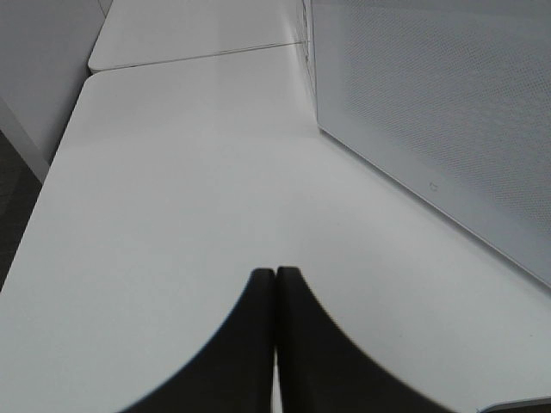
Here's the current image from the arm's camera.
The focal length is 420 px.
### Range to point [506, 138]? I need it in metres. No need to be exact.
Estimated at 0.32 metres.

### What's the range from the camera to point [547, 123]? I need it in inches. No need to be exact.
About 11 inches from the camera.

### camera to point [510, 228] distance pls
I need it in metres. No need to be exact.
Somewhere near 0.37 metres.

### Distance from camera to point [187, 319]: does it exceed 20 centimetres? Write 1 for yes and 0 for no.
1

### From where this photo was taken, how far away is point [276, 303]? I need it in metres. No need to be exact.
I'd estimate 0.10 metres.

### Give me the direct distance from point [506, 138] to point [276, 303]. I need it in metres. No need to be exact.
Best guess: 0.29 metres.

